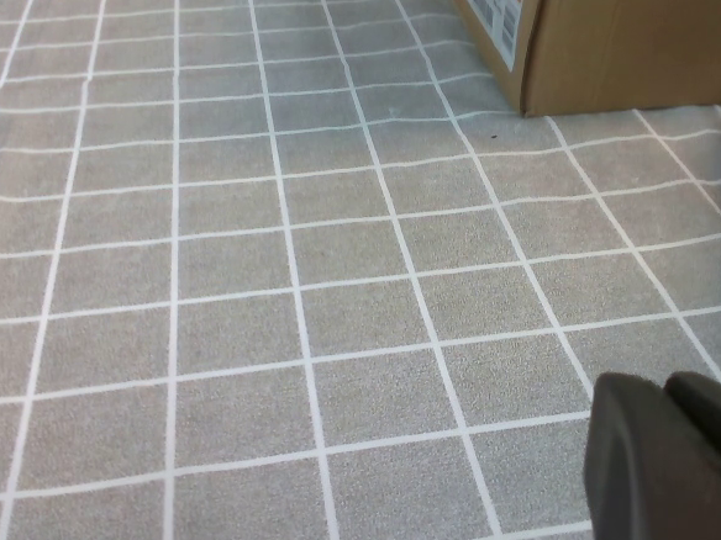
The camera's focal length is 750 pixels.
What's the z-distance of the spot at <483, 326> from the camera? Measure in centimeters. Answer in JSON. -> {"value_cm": 28.7}
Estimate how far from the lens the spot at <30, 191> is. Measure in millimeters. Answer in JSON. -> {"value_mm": 352}
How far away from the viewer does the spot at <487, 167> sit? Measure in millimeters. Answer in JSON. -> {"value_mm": 366}
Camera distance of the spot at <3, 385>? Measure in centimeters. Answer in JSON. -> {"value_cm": 26.7}
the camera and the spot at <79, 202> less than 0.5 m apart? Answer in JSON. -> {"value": true}
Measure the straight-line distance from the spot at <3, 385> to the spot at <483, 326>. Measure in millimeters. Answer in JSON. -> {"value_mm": 175}
